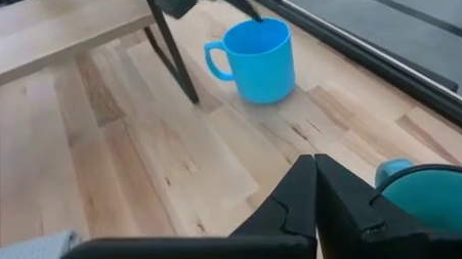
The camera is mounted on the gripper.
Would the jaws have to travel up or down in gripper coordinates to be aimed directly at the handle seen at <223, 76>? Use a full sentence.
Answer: For pointing at the handle seen at <223, 76>, the required vertical shift in the tool frame is down.
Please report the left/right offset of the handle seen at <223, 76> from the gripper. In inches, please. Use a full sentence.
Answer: For the fingers to line up with the handle seen at <223, 76>, the hand should shift 3.5 in to the left.
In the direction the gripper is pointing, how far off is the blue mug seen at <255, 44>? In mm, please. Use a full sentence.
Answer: Along the tool axis, the blue mug seen at <255, 44> sits beyond the tool tip by 363 mm.
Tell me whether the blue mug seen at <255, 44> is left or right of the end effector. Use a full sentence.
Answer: To grasp the blue mug seen at <255, 44>, the jaws have to slide left.
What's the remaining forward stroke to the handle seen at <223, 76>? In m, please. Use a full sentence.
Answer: The axial distance from the jaws to the handle seen at <223, 76> is 0.360 m.
